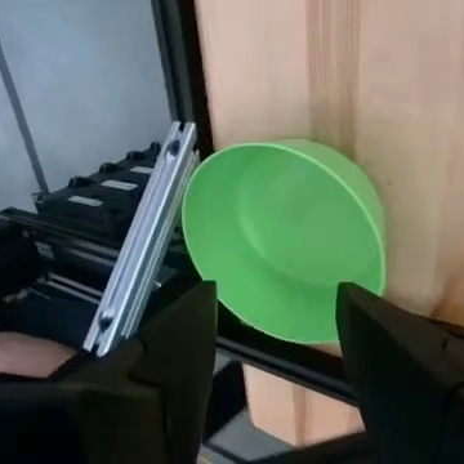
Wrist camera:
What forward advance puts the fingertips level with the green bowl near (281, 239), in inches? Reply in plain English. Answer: Around 5.5 in to go.
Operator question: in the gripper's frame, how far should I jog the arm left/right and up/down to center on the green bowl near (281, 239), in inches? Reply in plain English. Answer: Go 0.5 in right and 1.5 in down.
